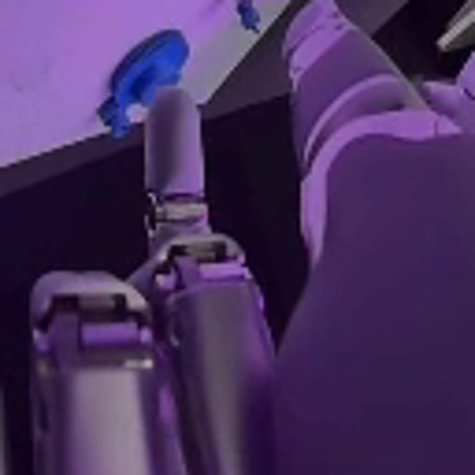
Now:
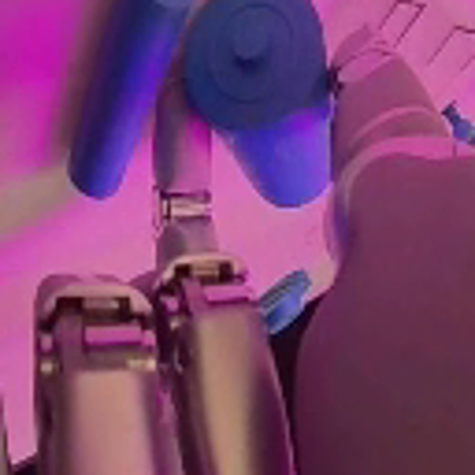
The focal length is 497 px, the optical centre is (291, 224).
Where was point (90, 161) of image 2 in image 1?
out of view
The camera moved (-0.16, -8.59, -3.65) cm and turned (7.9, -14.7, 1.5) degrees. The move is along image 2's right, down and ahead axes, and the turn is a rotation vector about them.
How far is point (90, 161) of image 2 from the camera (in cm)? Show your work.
Match in image 1: out of view, so can't triangulate
Estimated depth ≈ 10.6 cm
